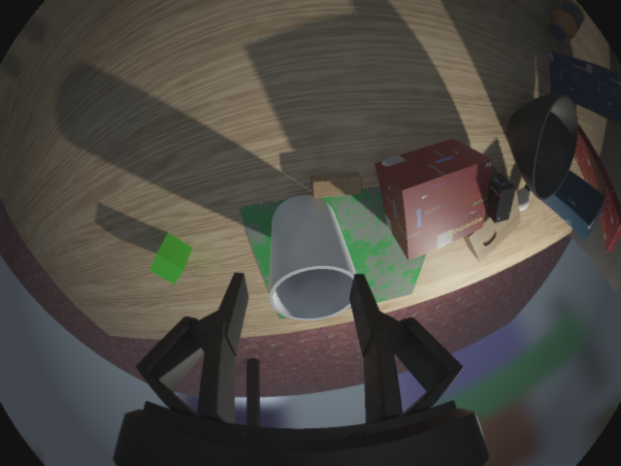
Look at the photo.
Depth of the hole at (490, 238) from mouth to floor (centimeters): 0.4
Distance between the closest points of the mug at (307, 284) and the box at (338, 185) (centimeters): 0.5
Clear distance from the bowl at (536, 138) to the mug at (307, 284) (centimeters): 23.9
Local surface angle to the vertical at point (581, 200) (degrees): 0
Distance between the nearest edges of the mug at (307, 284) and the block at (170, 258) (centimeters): 11.2
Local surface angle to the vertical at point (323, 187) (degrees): 90
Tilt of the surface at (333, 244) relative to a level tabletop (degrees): 90
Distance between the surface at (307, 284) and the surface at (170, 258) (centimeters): 16.3
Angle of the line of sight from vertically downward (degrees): 38
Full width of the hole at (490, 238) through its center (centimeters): 3.1
